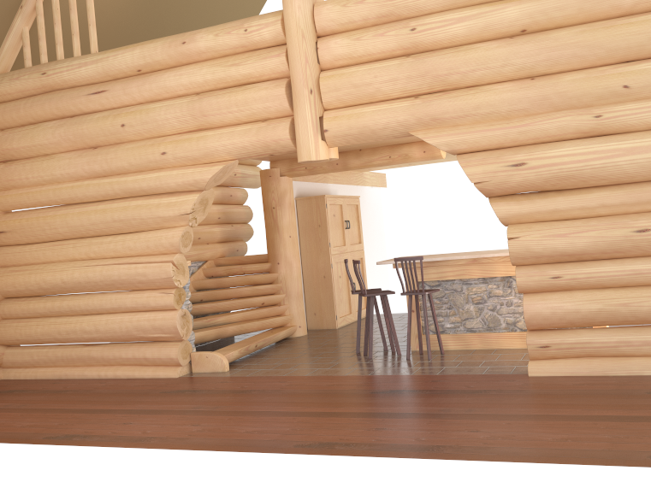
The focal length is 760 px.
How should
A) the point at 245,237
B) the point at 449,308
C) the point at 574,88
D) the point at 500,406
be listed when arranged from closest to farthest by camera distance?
the point at 500,406, the point at 574,88, the point at 449,308, the point at 245,237

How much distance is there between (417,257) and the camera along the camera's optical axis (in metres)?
9.62

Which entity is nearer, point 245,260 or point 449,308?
point 449,308

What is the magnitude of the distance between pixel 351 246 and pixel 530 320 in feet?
21.7

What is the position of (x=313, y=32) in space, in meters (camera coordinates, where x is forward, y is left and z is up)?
(9.06, 0.14, 2.54)

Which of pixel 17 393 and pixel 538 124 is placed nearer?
pixel 538 124

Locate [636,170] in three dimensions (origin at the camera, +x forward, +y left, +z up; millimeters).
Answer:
(7736, -3143, 743)

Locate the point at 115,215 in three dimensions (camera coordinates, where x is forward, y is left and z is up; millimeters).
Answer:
(10287, 2874, 385)

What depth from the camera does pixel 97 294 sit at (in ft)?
34.5

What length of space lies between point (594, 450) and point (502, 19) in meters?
4.80

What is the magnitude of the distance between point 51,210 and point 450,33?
609 centimetres

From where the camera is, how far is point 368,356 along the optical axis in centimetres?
1029

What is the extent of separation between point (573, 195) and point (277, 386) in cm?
390

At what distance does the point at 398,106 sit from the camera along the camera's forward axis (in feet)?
28.5

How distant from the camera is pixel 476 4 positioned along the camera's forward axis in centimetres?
846

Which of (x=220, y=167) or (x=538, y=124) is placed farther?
(x=220, y=167)

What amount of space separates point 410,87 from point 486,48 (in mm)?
937

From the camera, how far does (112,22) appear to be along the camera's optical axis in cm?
1260

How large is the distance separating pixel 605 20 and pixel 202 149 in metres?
4.93

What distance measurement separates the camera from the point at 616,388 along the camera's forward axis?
23.9 ft

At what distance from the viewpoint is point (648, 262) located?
7778mm

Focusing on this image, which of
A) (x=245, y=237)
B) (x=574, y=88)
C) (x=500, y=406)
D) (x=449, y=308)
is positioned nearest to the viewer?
(x=500, y=406)

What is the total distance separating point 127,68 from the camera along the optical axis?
1015cm
